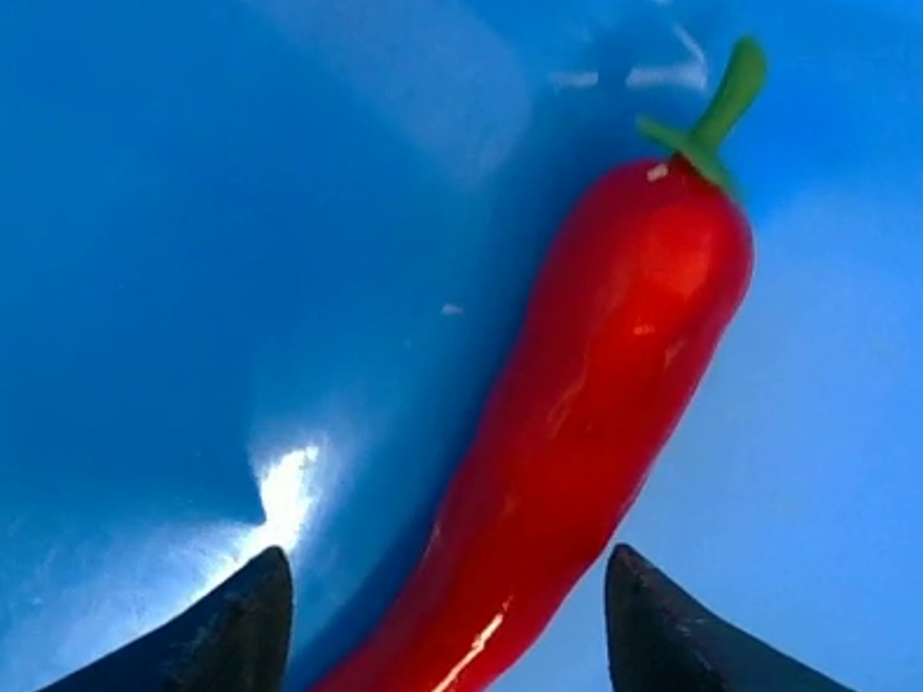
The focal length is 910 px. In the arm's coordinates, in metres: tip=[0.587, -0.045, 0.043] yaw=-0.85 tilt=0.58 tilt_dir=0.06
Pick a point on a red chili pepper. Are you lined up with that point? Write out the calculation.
Red chili pepper: pixel (566, 424)
Going straight down, the gripper lands at: (400, 497)
Offset right in the picture ≈ 0.022 m
Offset up in the picture ≈ 0.019 m
Picture right, in the arm's axes = (cos(yaw), sin(yaw)) = (cos(-0.85), sin(-0.85)) = (0.660, -0.751)
Picture up, in the arm's axes = (-sin(yaw), cos(yaw)) = (0.751, 0.660)
Move = offset right × picture right + offset up × picture up = 0.022 × (0.660, -0.751) + 0.019 × (0.751, 0.660) = (0.029, -0.004) m
Goal = tip + move = (0.587, -0.045) + (0.029, -0.004) = (0.616, -0.049) m
Distance to move = √(0.029² + (-0.004)²) = 0.029 m
Lined up (within 0.02 m)? 0.029 ≥ 0.02, so no
